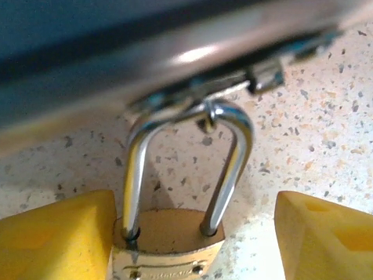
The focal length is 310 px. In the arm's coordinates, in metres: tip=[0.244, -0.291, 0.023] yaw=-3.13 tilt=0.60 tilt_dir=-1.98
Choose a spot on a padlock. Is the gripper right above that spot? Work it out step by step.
Padlock: at (167, 259)
Going straight down, the gripper lands at: (194, 207)
Gap right in the picture: about -0.011 m
Gap up in the picture: about -0.009 m
Picture right, in the arm's axes = (cos(yaw), sin(yaw)) = (cos(-3.13), sin(-3.13)) = (-1.000, -0.012)
Picture up, in the arm's axes = (-sin(yaw), cos(yaw)) = (0.012, -1.000)
Move = gap right * picture right + gap up * picture up = -0.011 * (-1.000, -0.012) + (-0.009) * (0.012, -1.000) = (0.011, 0.009) m
New position = tip + move = (0.244, -0.291) + (0.011, 0.009) = (0.255, -0.282) m
Length of the move = sqrt(0.011^2 + 0.009^2) = 0.014 m
Lined up (within 0.02 m)? 0.014 < 0.02, so yes
